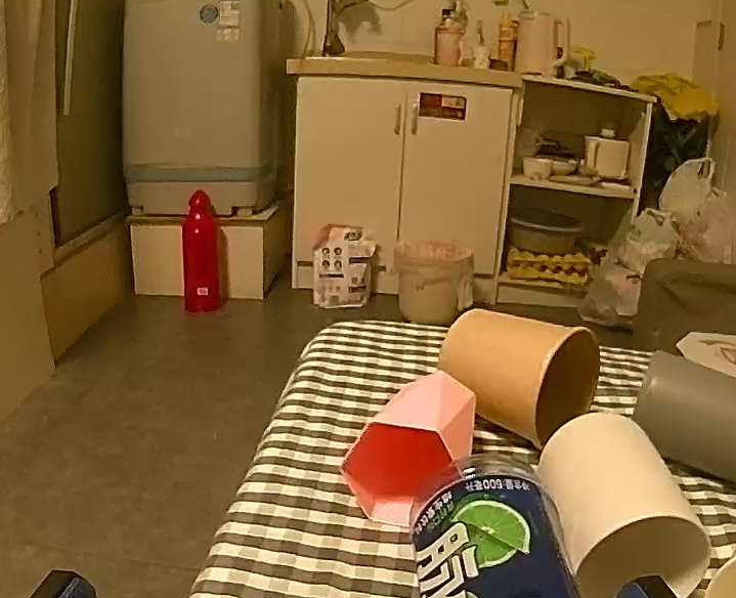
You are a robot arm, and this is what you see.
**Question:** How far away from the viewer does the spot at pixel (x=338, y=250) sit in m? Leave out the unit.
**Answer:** 2.0

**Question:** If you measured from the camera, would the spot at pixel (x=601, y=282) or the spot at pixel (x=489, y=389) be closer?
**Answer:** spot at pixel (x=489, y=389)

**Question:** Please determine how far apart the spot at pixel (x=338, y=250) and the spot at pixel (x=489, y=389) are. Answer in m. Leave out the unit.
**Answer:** 1.6

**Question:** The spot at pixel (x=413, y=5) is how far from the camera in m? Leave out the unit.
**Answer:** 2.2

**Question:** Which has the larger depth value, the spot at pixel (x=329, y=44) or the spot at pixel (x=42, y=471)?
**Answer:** spot at pixel (x=329, y=44)

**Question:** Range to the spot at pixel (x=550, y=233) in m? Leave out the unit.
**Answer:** 2.2

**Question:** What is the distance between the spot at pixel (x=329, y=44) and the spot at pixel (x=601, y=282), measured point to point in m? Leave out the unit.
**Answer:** 1.3

